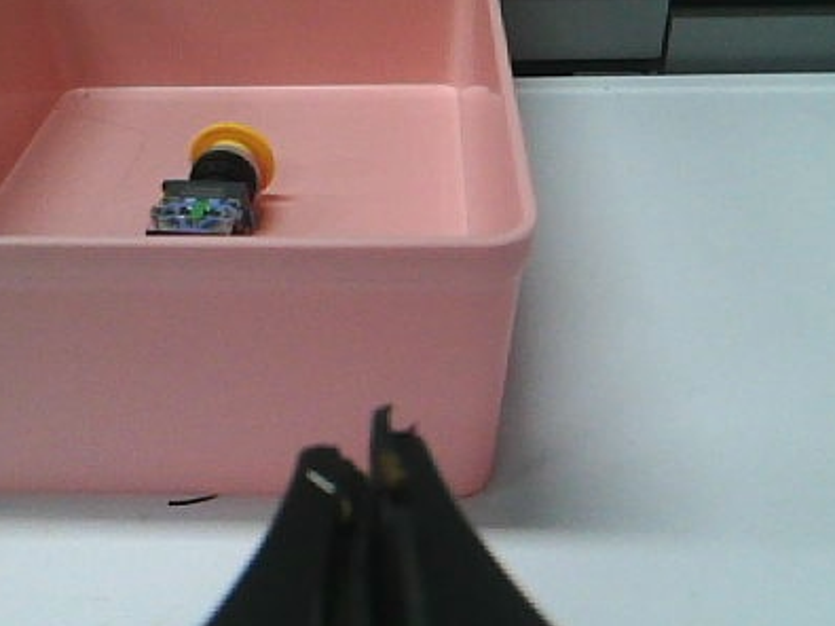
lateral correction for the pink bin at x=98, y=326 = left
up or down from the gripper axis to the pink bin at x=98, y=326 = down
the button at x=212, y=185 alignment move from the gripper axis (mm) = left: 60 and down: 57
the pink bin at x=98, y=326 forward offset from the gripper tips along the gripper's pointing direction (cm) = 15.7
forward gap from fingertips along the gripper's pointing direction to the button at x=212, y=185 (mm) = 305
